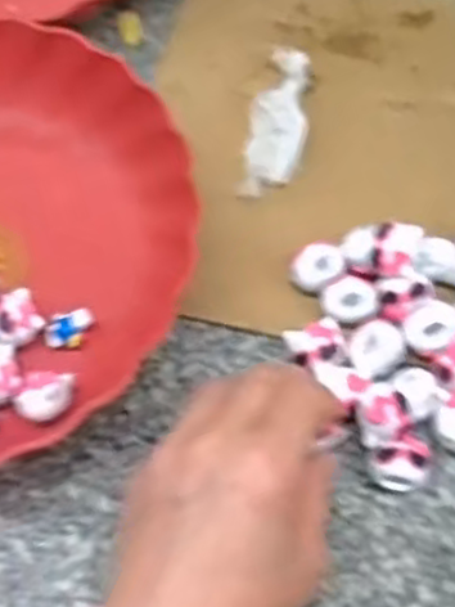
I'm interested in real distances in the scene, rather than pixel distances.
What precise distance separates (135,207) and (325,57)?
0.163 metres

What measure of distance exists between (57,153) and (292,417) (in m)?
0.211

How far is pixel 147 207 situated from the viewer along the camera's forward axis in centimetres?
45.3

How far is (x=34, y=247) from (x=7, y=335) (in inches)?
2.55

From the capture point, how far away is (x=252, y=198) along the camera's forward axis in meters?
0.485

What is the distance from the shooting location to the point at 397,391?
41.2cm

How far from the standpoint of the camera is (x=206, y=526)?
33.2 centimetres

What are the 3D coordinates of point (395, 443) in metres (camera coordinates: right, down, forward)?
(0.073, 0.060, 0.408)

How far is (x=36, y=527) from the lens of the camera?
40.9 centimetres

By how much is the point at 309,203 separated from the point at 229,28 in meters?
0.130

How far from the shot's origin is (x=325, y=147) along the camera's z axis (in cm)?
50.0

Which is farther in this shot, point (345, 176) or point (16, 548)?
point (345, 176)

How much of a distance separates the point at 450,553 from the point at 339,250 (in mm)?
147

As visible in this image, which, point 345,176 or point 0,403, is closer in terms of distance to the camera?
point 0,403

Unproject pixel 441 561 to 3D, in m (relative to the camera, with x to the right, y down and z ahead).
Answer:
(0.092, 0.111, 0.407)

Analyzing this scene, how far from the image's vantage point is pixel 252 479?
33.9 cm

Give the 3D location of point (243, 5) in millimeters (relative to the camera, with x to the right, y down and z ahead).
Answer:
(10, -179, 552)

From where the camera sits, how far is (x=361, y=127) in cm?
51.0

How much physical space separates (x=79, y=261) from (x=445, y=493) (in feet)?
0.680

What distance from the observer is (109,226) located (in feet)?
1.522
